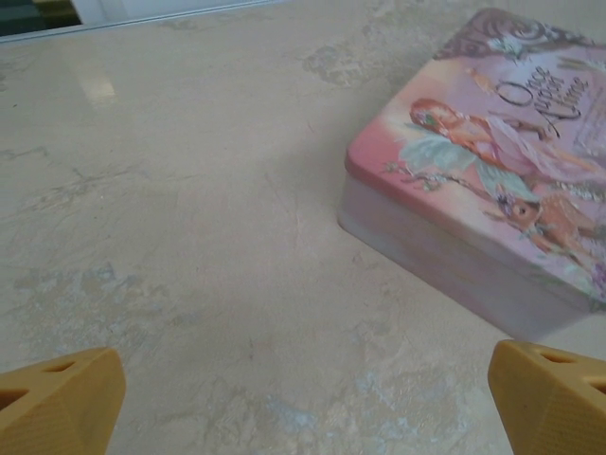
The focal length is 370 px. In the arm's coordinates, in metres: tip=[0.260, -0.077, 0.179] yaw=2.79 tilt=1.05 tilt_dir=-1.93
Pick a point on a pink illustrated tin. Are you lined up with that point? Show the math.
Pink illustrated tin: at (476, 182)
Spot straight below the gripper: (296, 428)
Error right in the image ≈ 0.110 m
Error up in the image ≈ 0.128 m
Image right, in the arm's axes = (cos(yaw), sin(yaw)) = (cos(2.79), sin(2.79)) = (-0.939, 0.344)
Image up, in the arm's axes = (-sin(yaw), cos(yaw)) = (-0.344, -0.939)
Move = error right × image right + error up × image up = 0.110 × (-0.939, 0.344) + 0.128 × (-0.344, -0.939) = (-0.147, -0.082) m
Goal = tip + move = (0.260, -0.077) + (-0.147, -0.082) = (0.113, -0.159) m
Distance to move = √((-0.147)² + (-0.082)²) = 0.168 m
Lined up (within 0.02 m)? 0.168 ≥ 0.02, so no
